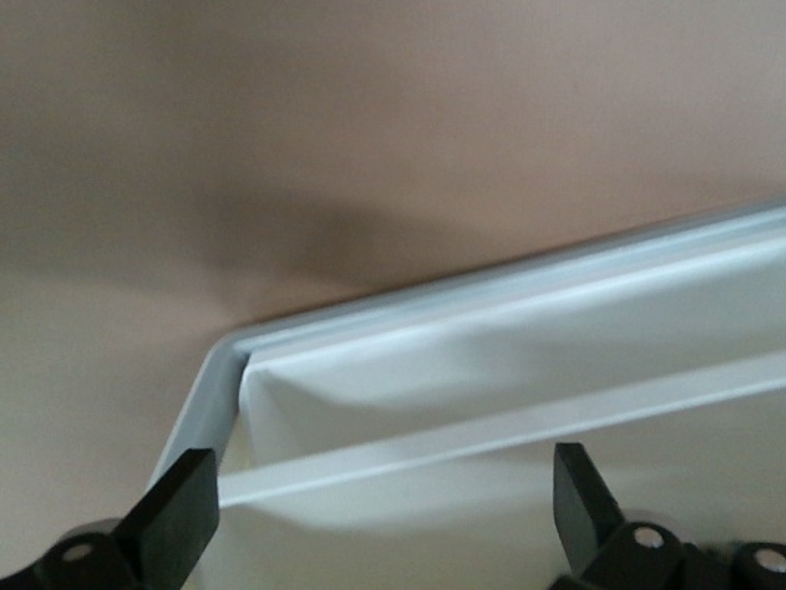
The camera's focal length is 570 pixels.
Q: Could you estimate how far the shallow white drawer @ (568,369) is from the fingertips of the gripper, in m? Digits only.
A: 0.114
